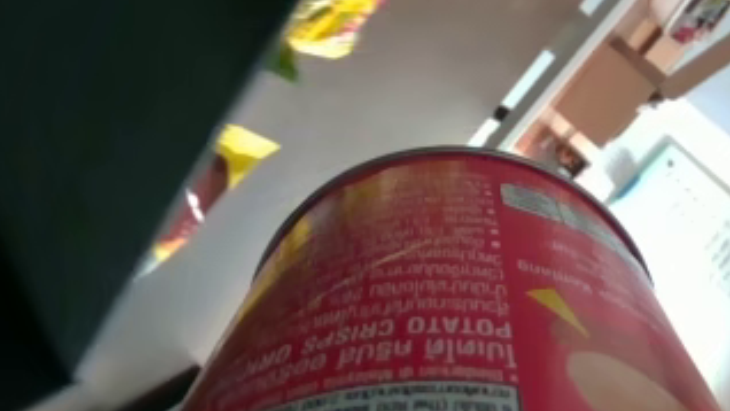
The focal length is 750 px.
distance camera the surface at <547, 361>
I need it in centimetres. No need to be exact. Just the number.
7
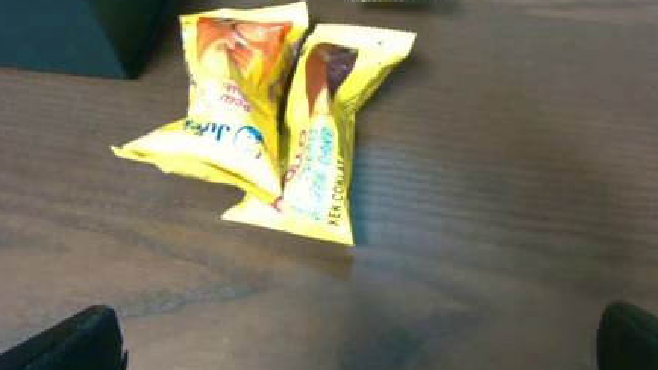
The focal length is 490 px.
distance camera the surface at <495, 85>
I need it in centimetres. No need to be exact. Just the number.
25
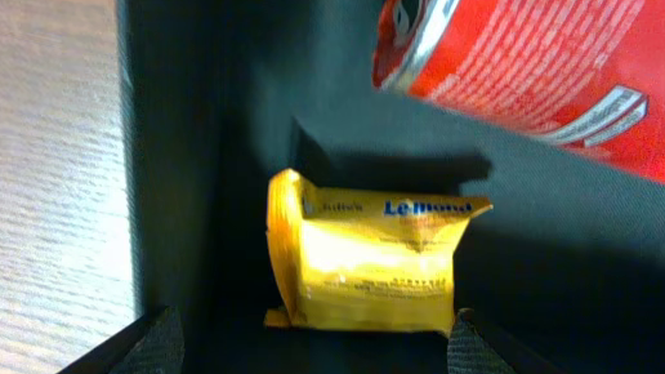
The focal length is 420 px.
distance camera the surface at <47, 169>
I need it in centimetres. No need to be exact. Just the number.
16
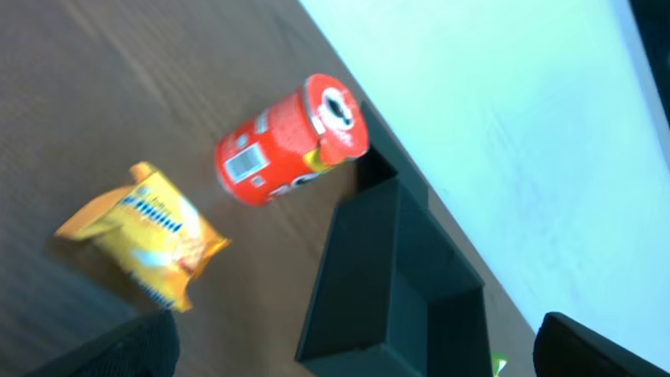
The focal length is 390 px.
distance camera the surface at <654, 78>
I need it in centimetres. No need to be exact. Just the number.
56
